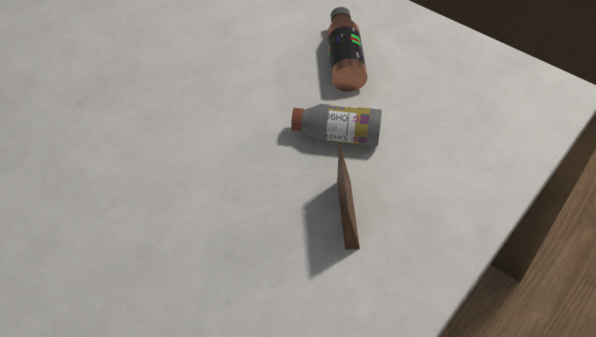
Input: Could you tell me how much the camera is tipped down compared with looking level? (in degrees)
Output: 52 degrees
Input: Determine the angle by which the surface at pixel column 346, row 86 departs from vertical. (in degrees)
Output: 0 degrees
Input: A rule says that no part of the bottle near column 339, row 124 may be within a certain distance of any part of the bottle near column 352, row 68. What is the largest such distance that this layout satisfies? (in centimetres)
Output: 5.4 cm
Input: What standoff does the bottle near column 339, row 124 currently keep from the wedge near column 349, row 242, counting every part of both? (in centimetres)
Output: 5.1 cm
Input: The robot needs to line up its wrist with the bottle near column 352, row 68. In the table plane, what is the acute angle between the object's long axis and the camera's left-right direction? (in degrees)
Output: 87 degrees
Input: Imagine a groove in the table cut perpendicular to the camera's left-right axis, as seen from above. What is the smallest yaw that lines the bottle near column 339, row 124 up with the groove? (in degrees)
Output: 80 degrees
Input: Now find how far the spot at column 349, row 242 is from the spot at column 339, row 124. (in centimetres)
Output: 16.0 cm
